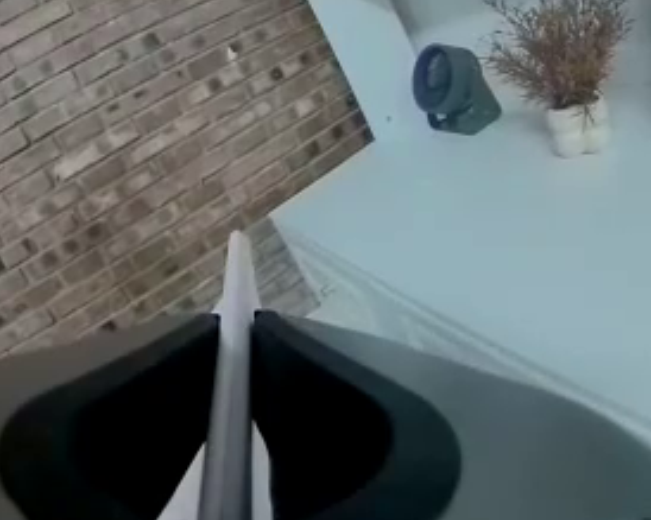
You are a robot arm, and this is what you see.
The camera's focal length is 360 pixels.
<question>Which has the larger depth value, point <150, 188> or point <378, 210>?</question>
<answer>point <150, 188></answer>
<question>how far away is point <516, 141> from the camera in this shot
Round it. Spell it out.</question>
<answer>sixty-three centimetres</answer>
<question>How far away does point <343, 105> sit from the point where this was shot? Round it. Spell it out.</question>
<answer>one hundred two centimetres</answer>
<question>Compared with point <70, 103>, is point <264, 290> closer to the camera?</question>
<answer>no</answer>
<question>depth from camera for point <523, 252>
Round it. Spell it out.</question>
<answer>forty-four centimetres</answer>
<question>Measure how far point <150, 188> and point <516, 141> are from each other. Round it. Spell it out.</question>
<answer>eighty-two centimetres</answer>
